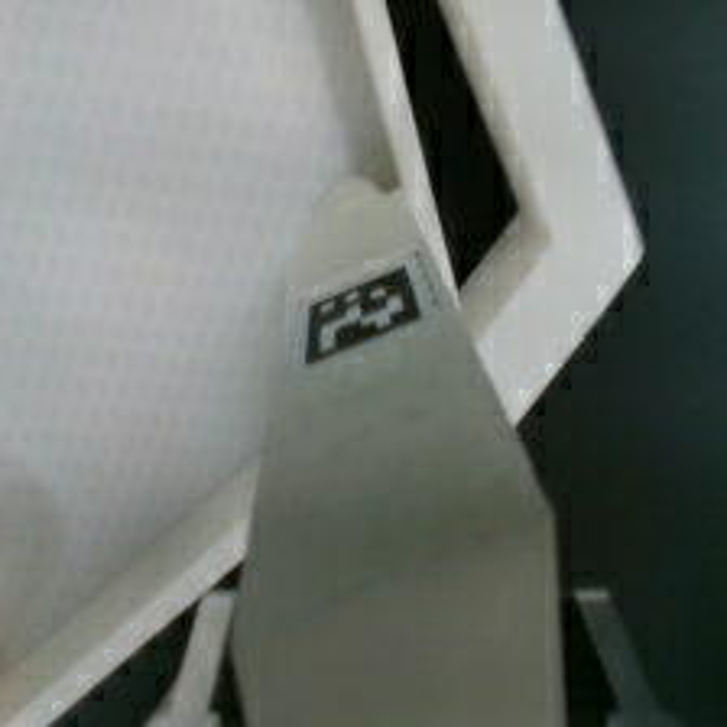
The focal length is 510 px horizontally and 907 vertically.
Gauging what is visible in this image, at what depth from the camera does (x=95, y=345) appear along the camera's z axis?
0.569ft

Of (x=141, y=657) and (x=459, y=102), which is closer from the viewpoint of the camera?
(x=459, y=102)

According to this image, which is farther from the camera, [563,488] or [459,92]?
[563,488]

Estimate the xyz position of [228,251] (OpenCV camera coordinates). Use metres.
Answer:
(-0.047, -0.020, 0.171)

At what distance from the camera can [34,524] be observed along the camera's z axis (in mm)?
183

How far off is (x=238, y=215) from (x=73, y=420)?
7.1 cm

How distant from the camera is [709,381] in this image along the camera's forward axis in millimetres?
192

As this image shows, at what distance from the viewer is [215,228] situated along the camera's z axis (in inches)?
6.67

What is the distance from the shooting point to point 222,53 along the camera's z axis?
0.525ft

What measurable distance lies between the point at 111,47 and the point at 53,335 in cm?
5.8

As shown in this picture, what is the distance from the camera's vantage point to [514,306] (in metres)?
0.152

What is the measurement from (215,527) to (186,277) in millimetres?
48

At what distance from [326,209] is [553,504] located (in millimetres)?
108

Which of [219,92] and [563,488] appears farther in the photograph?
[563,488]

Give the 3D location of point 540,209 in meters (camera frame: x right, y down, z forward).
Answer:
(0.050, -0.024, 0.149)

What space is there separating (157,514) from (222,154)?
0.078m

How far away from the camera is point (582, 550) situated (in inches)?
7.95

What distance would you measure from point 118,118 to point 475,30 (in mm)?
110

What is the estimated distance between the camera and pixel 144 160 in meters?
0.164

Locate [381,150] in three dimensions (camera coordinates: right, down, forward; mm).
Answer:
(4, -38, 168)

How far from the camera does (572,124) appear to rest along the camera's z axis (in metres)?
0.145
